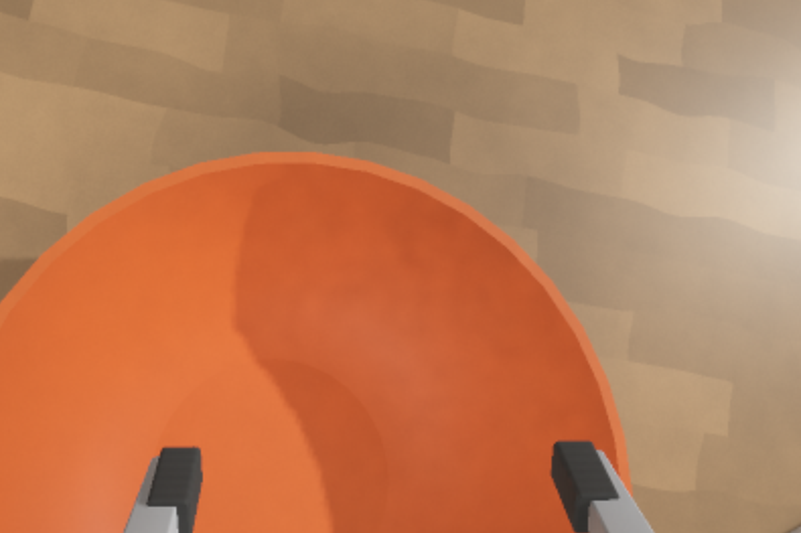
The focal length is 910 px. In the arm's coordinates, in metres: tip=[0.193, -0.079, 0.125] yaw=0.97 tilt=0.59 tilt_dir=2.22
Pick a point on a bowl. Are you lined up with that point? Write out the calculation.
Bowl: pixel (315, 430)
Going straight down, the gripper lands at: (274, 442)
Gap right in the image ~ 0.012 m
Gap up in the image ~ 0.003 m
Image right, in the arm's axes = (cos(yaw), sin(yaw)) = (cos(0.97), sin(0.97)) = (0.565, 0.825)
Image up, in the arm's axes = (-sin(yaw), cos(yaw)) = (-0.825, 0.565)
Move = gap right * image right + gap up * image up = 0.012 * (0.565, 0.825) + 0.003 * (-0.825, 0.565) = (0.004, 0.012) m
Goal = tip + move = (0.193, -0.079) + (0.004, 0.012) = (0.197, -0.067) m
Distance to move = sqrt(0.004**2 + 0.012**2) = 0.013 m
Lined up (within 0.02 m)? 0.013 < 0.02, so yes
